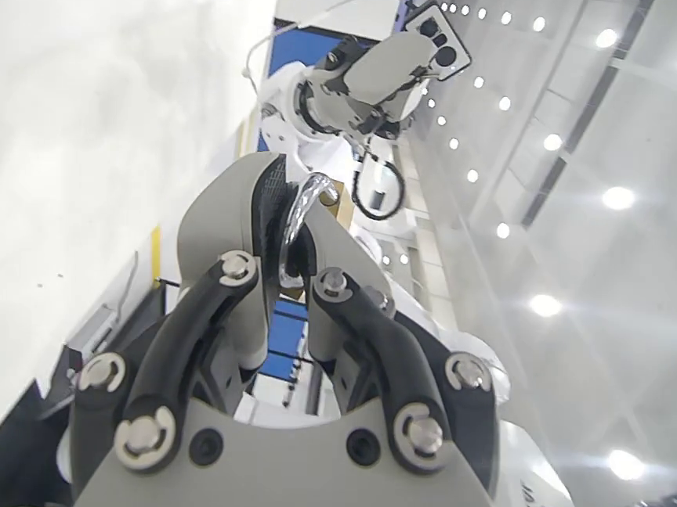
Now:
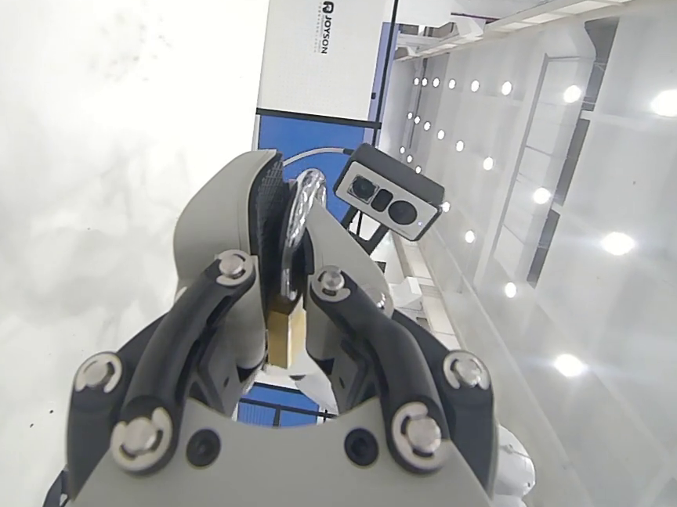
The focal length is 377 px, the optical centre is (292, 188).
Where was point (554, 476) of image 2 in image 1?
[512, 399]
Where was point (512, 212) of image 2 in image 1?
[520, 155]
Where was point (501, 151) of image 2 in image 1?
[520, 92]
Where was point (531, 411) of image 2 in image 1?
[501, 342]
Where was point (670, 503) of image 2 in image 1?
[617, 439]
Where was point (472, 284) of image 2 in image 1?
[466, 221]
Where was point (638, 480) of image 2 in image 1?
[590, 413]
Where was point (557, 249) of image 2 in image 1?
[557, 197]
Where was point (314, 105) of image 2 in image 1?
[333, 19]
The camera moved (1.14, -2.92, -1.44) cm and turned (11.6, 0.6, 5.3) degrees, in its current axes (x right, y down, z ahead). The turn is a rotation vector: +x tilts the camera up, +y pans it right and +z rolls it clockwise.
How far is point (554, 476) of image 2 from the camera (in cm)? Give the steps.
Match in image 1: (512, 399)
Lens distortion: too large to triangulate
Estimated depth ≈ 421.8 cm
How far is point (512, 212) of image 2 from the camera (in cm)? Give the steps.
Match in image 1: (520, 155)
Lens distortion: small
Without the rotation = (520, 155) rotated by (-11.6, -0.6, -5.3) degrees = (514, 211)
Shift in x = 514 - 512 = 2 px, too small to triangulate
Estimated depth ≈ 560.5 cm
